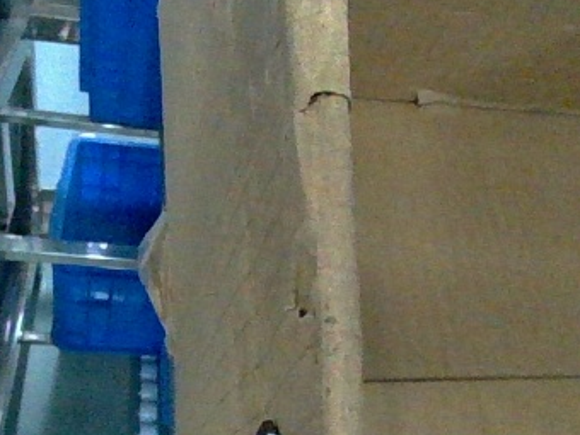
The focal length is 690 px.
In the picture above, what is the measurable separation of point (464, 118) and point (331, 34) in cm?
30.1

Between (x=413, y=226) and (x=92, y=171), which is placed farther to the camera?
(x=92, y=171)

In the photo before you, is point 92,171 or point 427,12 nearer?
point 427,12

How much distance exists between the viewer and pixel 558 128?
388 millimetres

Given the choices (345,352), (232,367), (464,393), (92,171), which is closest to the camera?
(345,352)

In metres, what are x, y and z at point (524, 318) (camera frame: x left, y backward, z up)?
(-0.108, -0.324, -0.047)

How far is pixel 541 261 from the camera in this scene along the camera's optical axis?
344 mm

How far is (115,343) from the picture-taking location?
910 millimetres

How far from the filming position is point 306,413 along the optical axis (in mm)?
77

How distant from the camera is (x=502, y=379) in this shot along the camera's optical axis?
30.4cm

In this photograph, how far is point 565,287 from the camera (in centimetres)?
34.0

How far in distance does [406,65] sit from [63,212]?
0.78 meters

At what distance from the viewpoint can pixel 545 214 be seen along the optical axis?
0.36 meters

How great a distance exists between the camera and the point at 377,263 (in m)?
0.32

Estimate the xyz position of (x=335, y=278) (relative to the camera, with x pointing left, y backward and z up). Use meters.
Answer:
(-0.005, -0.075, -0.007)

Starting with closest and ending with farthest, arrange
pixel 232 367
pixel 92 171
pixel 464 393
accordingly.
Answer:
1. pixel 232 367
2. pixel 464 393
3. pixel 92 171

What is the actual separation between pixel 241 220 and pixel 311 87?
0.04 metres

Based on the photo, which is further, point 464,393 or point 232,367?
point 464,393

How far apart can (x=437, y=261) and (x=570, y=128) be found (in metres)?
0.12

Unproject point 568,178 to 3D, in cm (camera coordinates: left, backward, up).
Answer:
(-14.5, -37.4, 2.0)

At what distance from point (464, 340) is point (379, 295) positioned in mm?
43

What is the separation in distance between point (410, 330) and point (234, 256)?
199mm

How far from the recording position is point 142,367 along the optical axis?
3.136 feet
